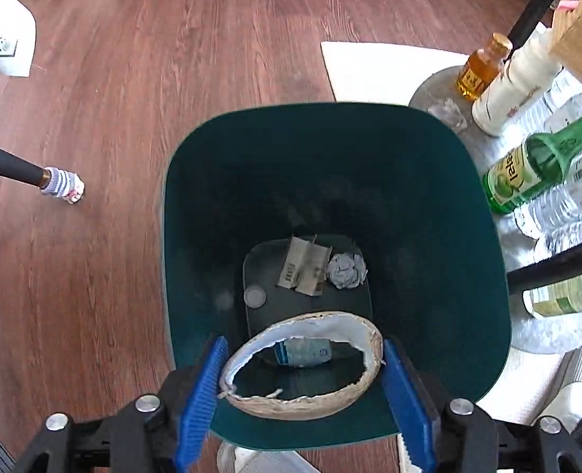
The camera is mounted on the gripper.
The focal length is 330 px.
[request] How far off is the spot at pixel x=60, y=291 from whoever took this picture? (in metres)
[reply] about 0.450 metres
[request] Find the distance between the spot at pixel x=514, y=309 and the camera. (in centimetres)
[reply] about 32.9 centimetres
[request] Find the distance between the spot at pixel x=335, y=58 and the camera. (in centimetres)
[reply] about 59.0 centimetres
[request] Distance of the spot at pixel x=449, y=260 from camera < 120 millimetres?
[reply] no
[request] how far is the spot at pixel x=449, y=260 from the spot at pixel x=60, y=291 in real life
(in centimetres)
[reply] about 57.1 centimetres
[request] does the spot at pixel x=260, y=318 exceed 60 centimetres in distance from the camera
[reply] no
